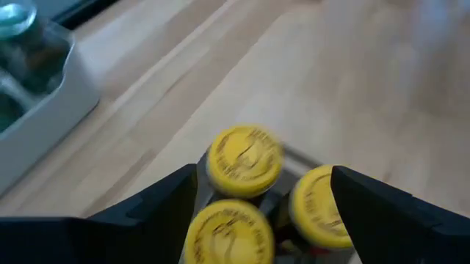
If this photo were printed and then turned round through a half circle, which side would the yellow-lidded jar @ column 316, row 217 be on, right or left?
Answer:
left
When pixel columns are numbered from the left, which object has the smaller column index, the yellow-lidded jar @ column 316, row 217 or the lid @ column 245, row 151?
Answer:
the lid
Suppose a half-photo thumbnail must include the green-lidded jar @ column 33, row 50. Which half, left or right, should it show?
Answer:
left
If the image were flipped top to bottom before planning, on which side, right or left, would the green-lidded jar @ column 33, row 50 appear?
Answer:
left
